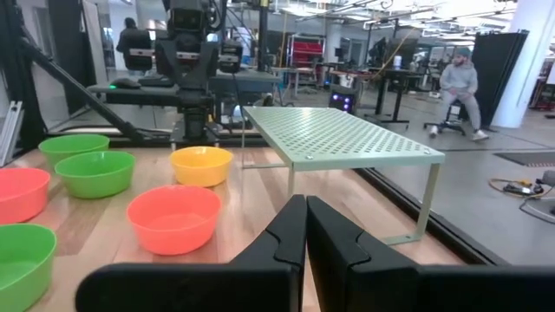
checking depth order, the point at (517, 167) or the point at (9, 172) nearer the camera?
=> point at (9, 172)
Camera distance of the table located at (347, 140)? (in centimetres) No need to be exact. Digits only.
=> 40
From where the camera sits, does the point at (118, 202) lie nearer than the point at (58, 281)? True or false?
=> False.
